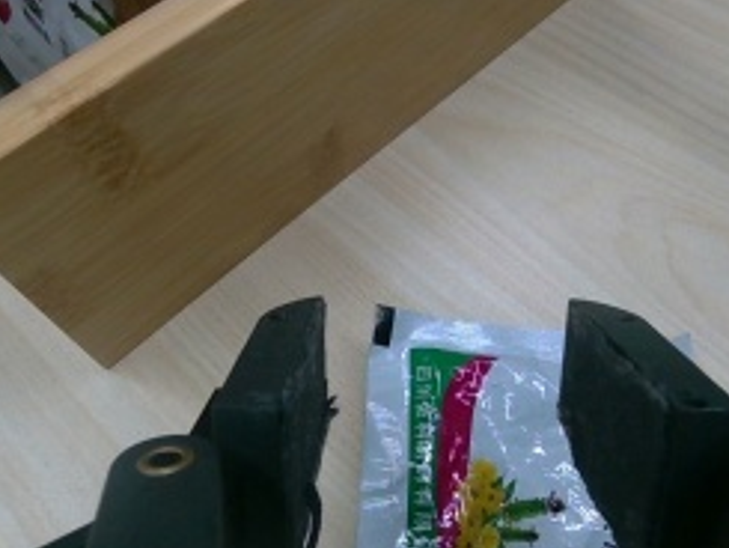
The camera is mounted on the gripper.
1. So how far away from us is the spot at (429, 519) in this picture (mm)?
142mm
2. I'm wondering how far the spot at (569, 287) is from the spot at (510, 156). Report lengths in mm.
49mm
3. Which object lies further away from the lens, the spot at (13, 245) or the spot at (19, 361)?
The spot at (19, 361)
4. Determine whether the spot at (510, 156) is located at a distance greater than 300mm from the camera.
Nope
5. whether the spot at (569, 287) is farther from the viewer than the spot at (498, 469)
Yep
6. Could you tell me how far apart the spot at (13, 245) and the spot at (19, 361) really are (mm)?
62mm
